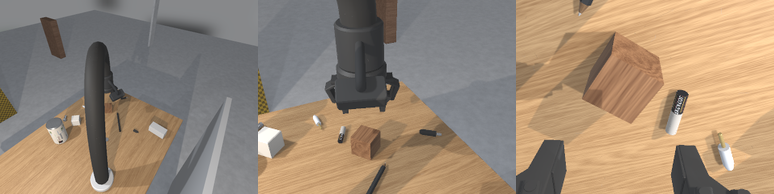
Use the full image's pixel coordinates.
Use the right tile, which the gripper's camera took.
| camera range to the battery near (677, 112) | 22.6cm |
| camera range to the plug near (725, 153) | 25.6cm |
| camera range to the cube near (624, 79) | 16.9cm |
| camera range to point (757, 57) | 21.0cm |
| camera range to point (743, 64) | 21.3cm |
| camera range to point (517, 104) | 22.9cm |
